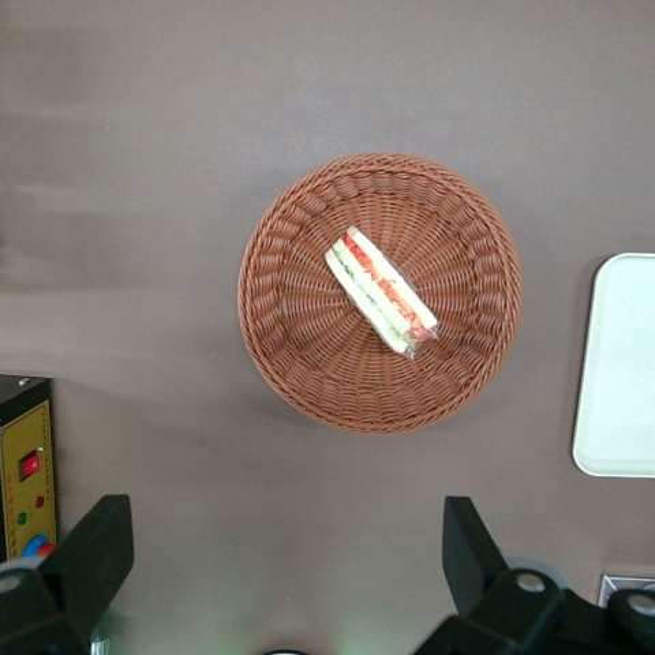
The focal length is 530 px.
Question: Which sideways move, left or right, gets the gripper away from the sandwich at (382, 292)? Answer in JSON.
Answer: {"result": "left"}

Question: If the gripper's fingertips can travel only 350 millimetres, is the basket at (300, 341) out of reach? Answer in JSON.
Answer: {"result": true}

